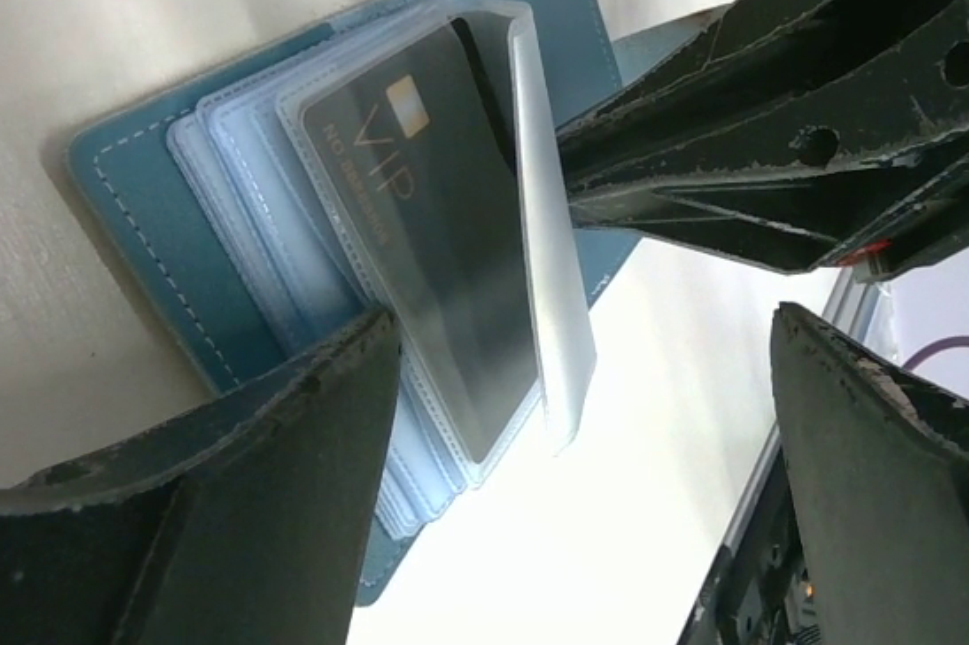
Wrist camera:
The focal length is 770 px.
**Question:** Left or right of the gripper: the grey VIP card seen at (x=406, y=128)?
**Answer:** Left.

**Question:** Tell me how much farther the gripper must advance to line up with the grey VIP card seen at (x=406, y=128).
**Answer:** Approximately 1.2 inches.

